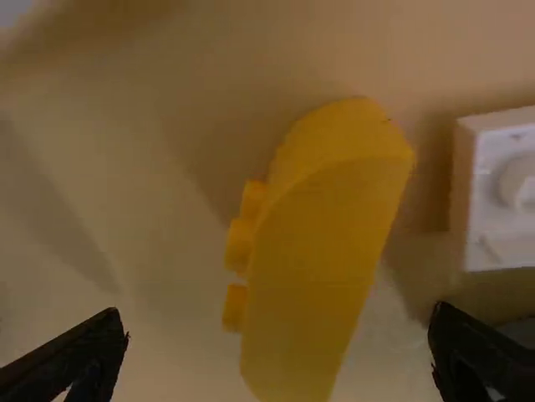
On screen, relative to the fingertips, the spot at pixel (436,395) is lower.
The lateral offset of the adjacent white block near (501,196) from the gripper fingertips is 1.8 in to the right.
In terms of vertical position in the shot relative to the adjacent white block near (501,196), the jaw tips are further down.
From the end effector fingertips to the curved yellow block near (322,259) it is 2.0 in.
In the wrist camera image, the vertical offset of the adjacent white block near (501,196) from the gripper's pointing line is 1.8 in up.
